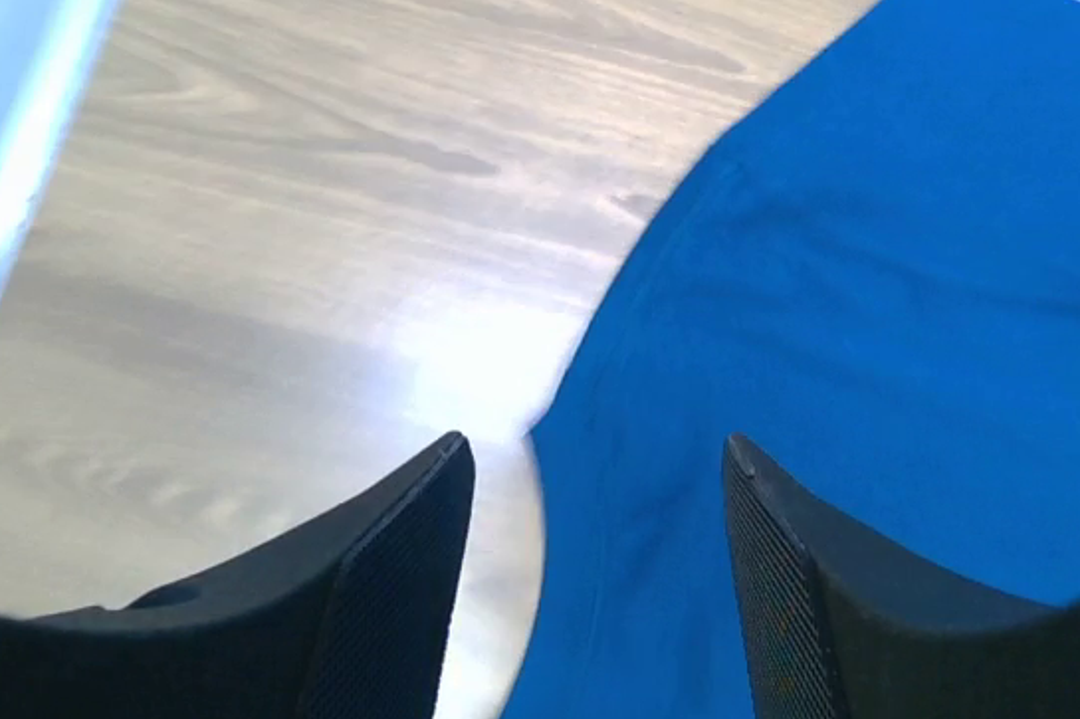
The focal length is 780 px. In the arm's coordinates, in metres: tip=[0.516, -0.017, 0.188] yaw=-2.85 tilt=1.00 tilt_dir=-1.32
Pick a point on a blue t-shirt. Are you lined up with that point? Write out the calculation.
Blue t-shirt: pixel (922, 280)
Going straight down, the gripper lands at: (581, 450)
Offset right in the picture ≈ 0.142 m
Offset up in the picture ≈ 0.071 m
Picture right, in the arm's axes = (cos(yaw), sin(yaw)) = (cos(-2.85), sin(-2.85)) = (-0.958, -0.287)
Picture up, in the arm's axes = (-sin(yaw), cos(yaw)) = (0.287, -0.958)
Move = offset right * picture right + offset up * picture up = 0.142 * (-0.958, -0.287) + 0.071 * (0.287, -0.958) = (-0.116, -0.109) m
New position = tip + move = (0.516, -0.017) + (-0.116, -0.109) = (0.400, -0.126) m
Length of the move = sqrt((-0.116)^2 + (-0.109)^2) = 0.159 m
Lined up (within 0.02 m)? 0.159 >= 0.02, so no
